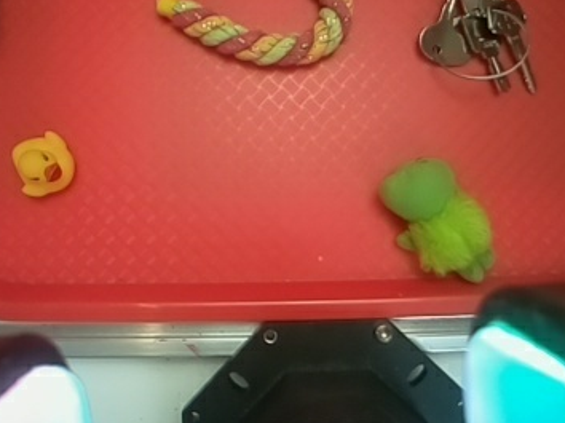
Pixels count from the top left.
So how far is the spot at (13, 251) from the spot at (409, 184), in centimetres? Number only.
22.0
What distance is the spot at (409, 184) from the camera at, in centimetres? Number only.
27.4
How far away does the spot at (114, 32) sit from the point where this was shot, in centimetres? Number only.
29.5
